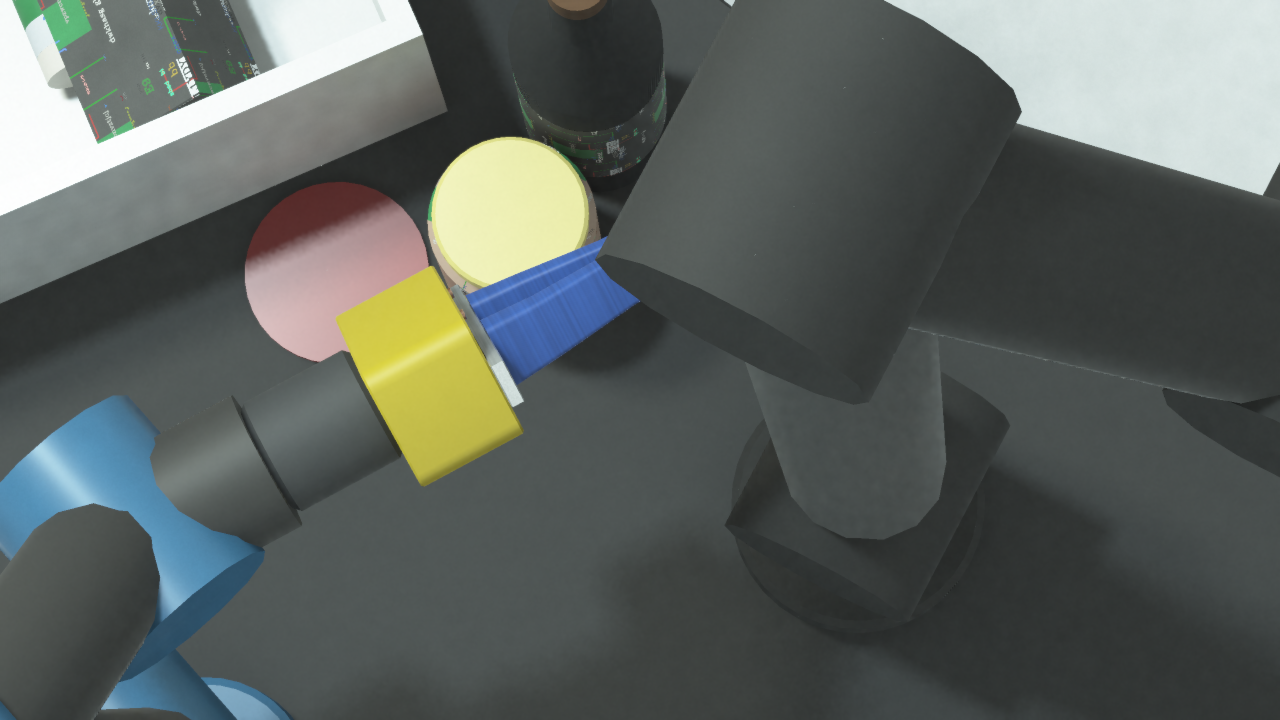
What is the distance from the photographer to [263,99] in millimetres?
1759

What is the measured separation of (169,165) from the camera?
179.7 cm

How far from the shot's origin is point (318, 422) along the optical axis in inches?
59.05

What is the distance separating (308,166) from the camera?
191.8 centimetres

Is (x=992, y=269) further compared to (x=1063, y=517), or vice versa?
(x=1063, y=517)

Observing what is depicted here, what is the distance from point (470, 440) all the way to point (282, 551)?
430 millimetres

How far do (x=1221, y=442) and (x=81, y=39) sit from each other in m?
0.712

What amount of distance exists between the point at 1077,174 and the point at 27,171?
0.864 meters

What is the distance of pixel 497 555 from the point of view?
1893 mm

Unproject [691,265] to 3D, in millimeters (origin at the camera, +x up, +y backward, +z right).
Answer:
(30, -1120, 16)

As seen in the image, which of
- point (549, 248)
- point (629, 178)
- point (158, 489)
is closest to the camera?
point (158, 489)

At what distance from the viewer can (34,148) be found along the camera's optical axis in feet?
6.328

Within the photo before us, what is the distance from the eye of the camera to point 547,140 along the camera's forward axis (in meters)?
1.827

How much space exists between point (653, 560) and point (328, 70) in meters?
0.324

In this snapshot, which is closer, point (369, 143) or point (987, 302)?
point (987, 302)

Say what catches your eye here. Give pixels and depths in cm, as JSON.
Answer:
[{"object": "coaster", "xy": [327, 262], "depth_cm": 191.5}]

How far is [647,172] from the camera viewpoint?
45.55 inches

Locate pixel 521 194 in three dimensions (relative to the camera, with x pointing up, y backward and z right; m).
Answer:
(0.083, -1.789, -0.060)
